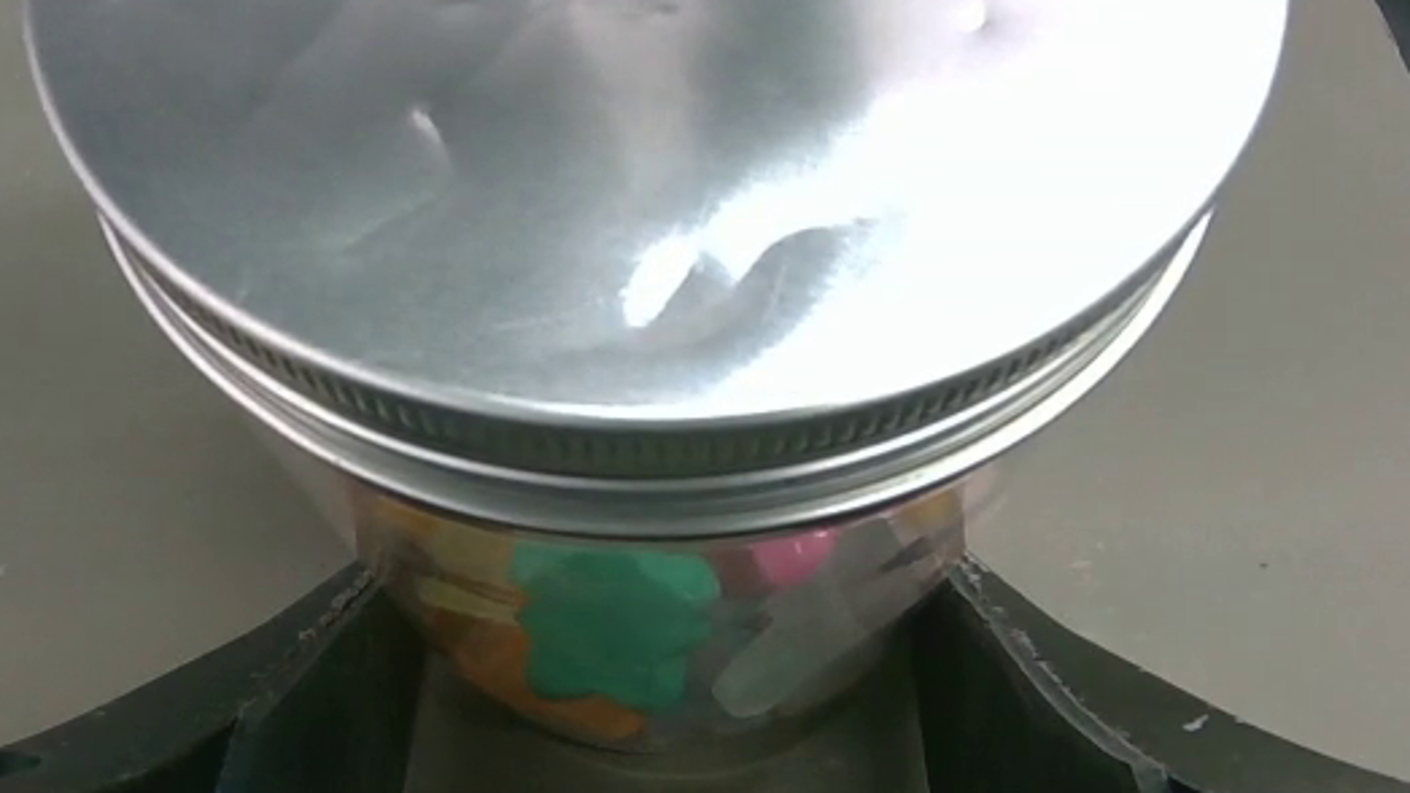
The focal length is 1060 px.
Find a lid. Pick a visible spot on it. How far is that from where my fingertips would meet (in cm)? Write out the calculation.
Where the fingertips would meet: at (664, 571), depth ≈ 14.9 cm
Lid: at (586, 138), depth ≈ 6.1 cm
Ahead = object depth − fingertip depth = 6.1 − 14.9 = -8.8 cm
Right of the fingertips ≈ -0.5 cm
Down from the fingertips ≈ -3.6 cm
Straight-line distance = √(ahead² + right² + down²) = √((-8.8)² + (-0.5)² + (-3.6)²) = 9.5 cm
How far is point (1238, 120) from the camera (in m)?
0.061
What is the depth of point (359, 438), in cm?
6.1
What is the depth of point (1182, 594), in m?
0.150
